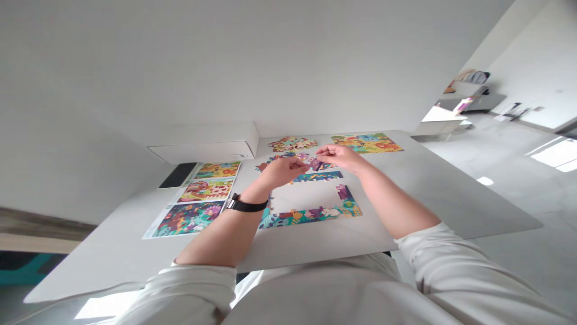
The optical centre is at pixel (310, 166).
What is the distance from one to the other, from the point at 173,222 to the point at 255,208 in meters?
0.326

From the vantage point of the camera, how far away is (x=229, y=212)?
0.277 meters

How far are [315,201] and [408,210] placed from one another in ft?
0.815

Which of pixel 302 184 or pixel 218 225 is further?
pixel 302 184

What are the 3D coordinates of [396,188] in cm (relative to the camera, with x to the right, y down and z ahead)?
(19.7, 6.7, 32.4)

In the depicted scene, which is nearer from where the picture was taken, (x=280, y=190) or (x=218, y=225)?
(x=218, y=225)

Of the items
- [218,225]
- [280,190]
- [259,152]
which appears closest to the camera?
[218,225]

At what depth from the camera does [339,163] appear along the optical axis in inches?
14.10

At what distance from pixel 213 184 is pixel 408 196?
0.617m

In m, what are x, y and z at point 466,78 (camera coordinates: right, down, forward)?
(2.630, -1.971, 2.377)

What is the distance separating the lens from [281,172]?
0.322m

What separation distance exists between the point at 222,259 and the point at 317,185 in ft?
1.133

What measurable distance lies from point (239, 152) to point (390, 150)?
716 millimetres

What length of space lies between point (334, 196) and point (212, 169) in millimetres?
517

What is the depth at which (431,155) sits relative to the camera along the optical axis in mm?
654

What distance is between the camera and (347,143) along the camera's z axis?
743 mm

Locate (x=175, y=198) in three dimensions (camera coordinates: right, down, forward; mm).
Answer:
(-468, 143, 491)

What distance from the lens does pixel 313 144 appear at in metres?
0.724

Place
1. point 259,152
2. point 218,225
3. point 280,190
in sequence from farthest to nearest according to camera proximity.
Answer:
point 259,152
point 280,190
point 218,225

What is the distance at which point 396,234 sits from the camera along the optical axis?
1.095ft

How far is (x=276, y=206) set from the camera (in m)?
0.449

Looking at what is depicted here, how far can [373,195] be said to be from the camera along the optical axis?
13.57 inches

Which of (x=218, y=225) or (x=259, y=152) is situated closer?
(x=218, y=225)
